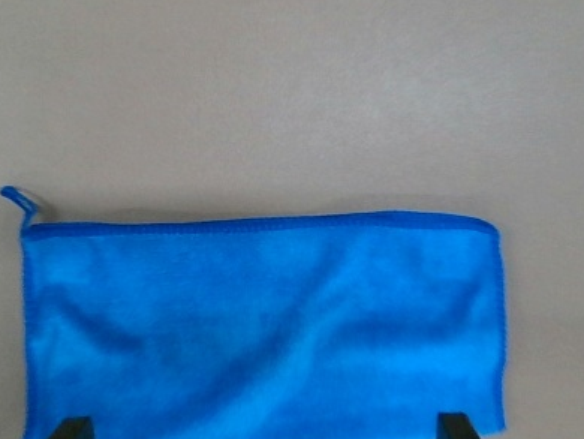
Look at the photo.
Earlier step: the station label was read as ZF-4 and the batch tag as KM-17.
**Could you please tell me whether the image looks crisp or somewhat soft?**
Somewhat soft and grainy

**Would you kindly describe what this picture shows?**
A blue cloth with a small loop at one corner lies on a plain greyish-beige surface, with two dark gripper tips visible at the bottom edge.

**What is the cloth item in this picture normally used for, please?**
Wiping, cleaning or drying

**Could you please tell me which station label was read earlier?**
ZF-4

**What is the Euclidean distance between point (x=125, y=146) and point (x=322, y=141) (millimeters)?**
118 millimeters

